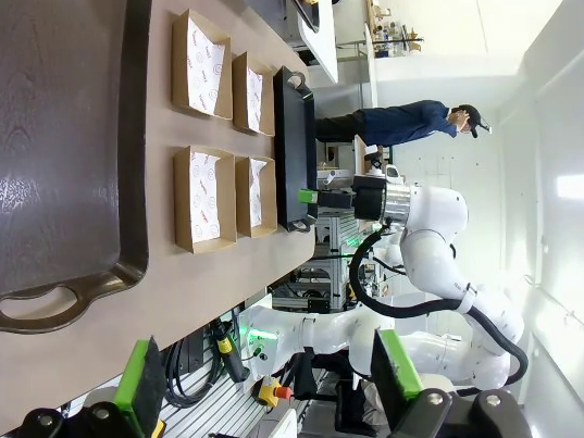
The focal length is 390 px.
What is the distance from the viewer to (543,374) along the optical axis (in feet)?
9.470

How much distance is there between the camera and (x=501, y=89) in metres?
3.652

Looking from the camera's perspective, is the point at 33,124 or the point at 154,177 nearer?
the point at 33,124

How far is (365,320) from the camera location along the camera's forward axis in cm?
100.7

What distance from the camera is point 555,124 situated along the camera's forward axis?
270.6cm

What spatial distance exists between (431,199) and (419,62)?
3527 millimetres

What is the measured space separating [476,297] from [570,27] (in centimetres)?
257.2

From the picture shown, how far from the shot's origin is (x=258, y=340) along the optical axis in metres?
1.036

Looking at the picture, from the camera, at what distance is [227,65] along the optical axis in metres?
0.634

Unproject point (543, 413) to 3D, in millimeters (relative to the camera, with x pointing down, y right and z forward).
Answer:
(1752, 2254, 2713)

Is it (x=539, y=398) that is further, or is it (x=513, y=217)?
(x=513, y=217)

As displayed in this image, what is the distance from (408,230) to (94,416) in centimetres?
74.0

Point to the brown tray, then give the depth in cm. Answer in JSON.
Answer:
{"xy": [25, 108], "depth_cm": 27.3}

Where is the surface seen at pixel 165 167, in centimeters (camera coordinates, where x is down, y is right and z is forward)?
(-6.5, -16.2, 48.7)

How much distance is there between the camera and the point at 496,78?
345.6cm

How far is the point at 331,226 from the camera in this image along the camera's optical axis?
8.382 ft

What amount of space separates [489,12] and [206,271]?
14.818ft

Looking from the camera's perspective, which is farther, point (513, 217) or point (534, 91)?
point (513, 217)
